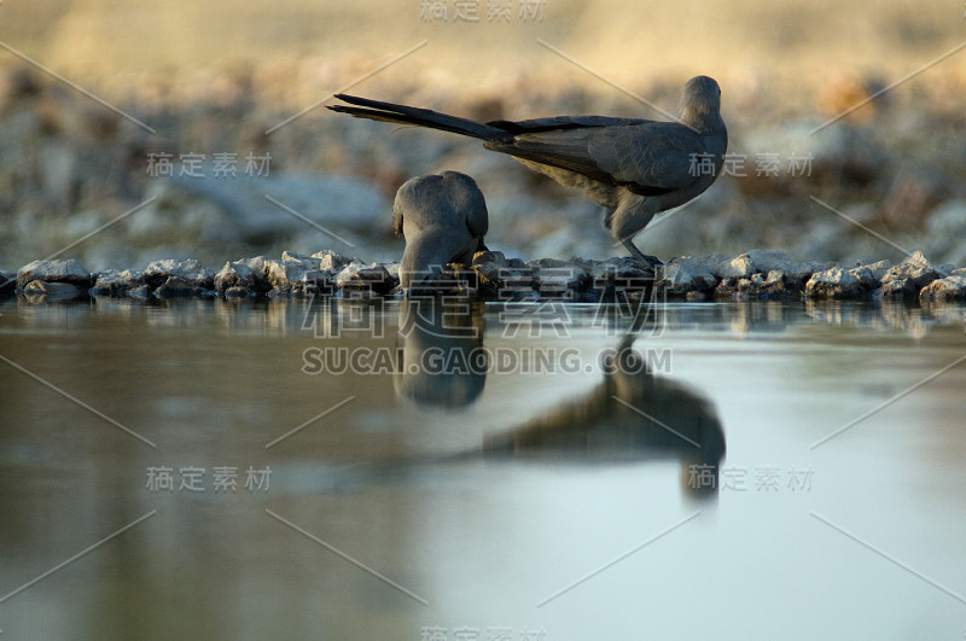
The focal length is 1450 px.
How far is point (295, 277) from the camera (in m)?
1.662
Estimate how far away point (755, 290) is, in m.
1.612
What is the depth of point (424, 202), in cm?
157.9
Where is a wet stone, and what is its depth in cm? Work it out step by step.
Position in the image: (54, 273)
Edge pixels: (17, 273), (89, 274)
Span in the image = sqrt((89 - 17)^2 + (274 - 273)^2) = 72 px
True span: about 8.4 cm
Depth = focal length * true span / span in the image = 1450 * 8.4 / 72 = 169.2 cm
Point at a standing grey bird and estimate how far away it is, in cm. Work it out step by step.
Position in the image: (600, 152)
Edge pixels: (332, 109), (720, 167)
Span in the image = sqrt((720 - 332)^2 + (167 - 109)^2) = 392 px
True span: about 41.0 cm
Depth = focal length * true span / span in the image = 1450 * 41.0 / 392 = 151.7 cm
